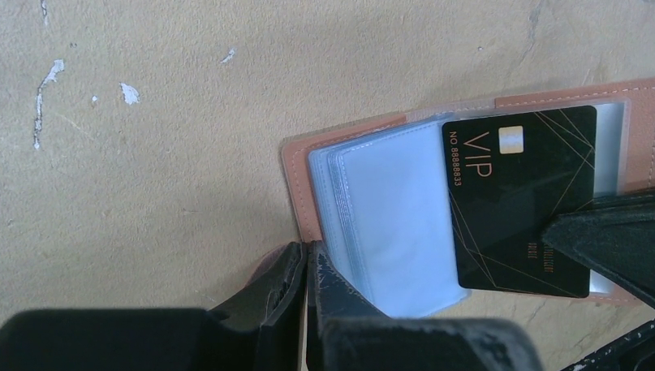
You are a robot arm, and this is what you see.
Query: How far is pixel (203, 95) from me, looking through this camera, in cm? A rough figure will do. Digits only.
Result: 13
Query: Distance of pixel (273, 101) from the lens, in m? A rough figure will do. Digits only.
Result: 0.14
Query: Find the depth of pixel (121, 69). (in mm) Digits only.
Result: 117
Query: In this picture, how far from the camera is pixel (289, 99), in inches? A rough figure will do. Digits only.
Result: 5
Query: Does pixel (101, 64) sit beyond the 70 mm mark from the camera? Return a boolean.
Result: true
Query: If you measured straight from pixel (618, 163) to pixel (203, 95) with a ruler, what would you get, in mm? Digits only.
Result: 162
